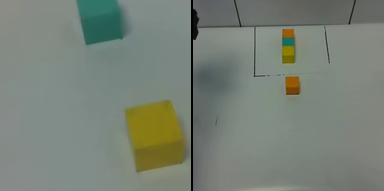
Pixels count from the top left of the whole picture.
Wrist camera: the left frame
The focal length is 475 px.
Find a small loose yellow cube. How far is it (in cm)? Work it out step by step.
Pixel: (153, 135)
Edges: (150, 103), (162, 166)
Size in the image = sqrt((162 - 150)**2 + (166 - 103)**2) = 64 px
Physical size ~ 5.3 cm
Distance = focal length * physical size / size in the image = 475 * 5.3 / 64 = 39.3 cm
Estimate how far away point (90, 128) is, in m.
0.426
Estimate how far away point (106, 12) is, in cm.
46.0
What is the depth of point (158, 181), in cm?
38.9
